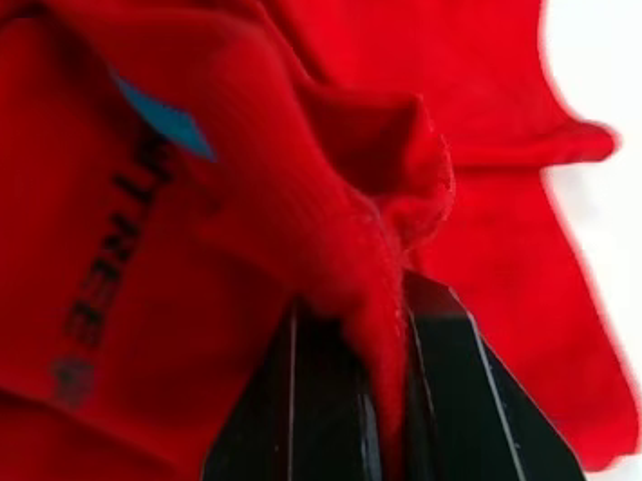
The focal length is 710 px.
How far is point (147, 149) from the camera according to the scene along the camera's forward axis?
0.451 ft

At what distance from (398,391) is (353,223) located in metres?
0.02

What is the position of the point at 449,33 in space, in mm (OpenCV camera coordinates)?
(35, -57, 191)

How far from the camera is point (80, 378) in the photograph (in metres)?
0.11

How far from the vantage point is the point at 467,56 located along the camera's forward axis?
0.19 m

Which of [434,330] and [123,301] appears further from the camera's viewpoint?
[123,301]

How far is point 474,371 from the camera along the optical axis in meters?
0.07

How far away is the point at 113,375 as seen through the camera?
114 mm

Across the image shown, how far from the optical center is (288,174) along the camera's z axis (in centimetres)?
7.2

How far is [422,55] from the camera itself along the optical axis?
18.4 centimetres

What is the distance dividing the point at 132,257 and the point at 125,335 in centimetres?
1.5

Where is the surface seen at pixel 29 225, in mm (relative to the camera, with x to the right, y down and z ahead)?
(-52, -3, 125)

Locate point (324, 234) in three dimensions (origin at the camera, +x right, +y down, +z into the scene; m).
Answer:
(0.000, -0.001, 0.071)

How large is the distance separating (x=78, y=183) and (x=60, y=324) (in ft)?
0.10

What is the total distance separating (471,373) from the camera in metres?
0.07

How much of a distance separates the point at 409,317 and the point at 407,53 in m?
0.13

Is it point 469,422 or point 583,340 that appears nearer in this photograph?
point 469,422

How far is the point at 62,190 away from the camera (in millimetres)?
130

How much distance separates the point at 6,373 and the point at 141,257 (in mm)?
30
